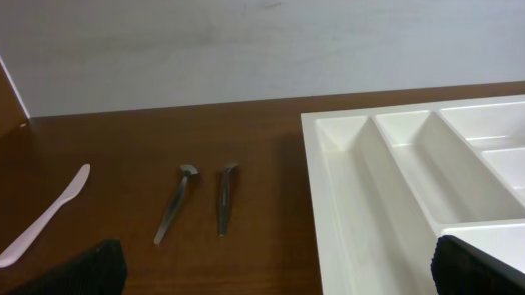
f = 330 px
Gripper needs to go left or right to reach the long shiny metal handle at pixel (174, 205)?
left
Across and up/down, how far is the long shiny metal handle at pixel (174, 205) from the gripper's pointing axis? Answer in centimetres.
12.5 left, 16.3 down
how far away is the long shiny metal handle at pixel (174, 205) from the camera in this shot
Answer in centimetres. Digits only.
37.9
